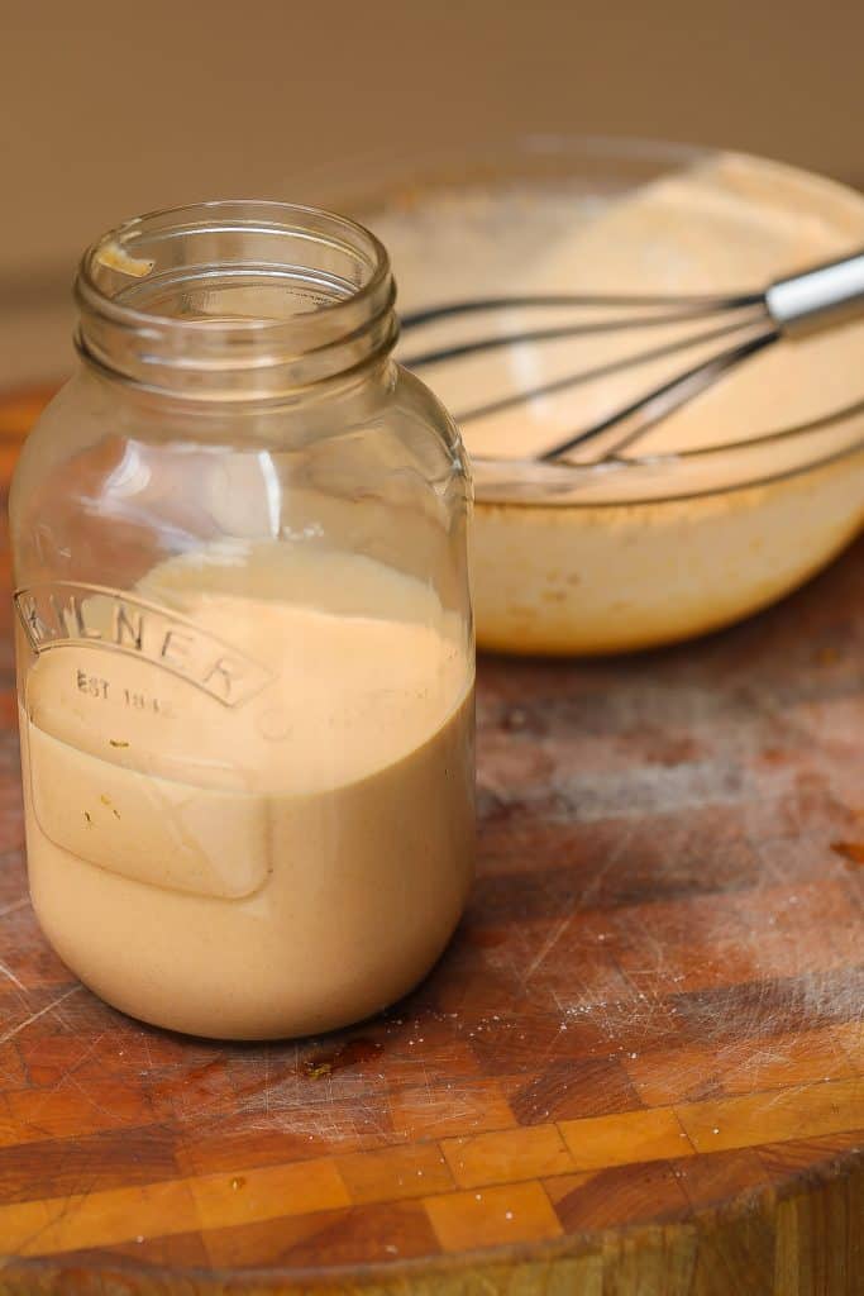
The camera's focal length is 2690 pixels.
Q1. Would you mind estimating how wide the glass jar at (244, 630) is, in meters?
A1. Approx. 0.098 meters

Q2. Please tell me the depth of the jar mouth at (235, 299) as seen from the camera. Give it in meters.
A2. Approx. 0.590 meters

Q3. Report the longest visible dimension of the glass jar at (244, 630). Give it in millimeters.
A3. Approx. 179 millimeters

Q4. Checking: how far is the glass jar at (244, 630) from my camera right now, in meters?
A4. Approx. 0.572 meters

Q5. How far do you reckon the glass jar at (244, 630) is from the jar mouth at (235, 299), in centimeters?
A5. Approx. 7.5 centimeters

